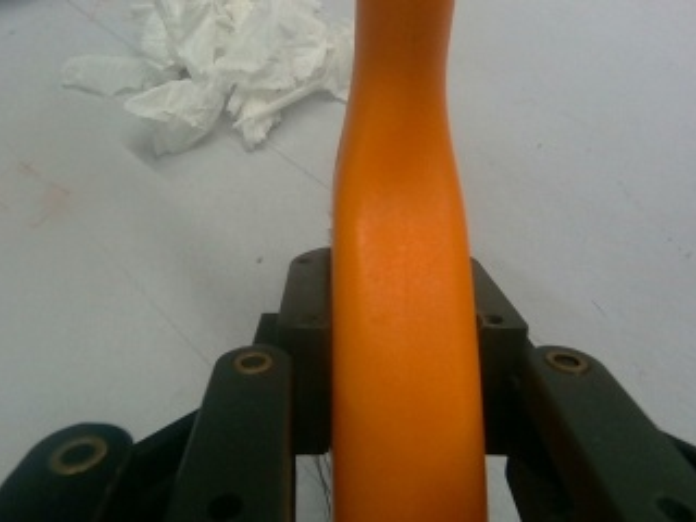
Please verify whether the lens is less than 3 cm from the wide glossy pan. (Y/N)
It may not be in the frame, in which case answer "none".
none
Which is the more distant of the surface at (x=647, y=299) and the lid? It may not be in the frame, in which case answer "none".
none
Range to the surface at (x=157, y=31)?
Roughly 24.4 cm.
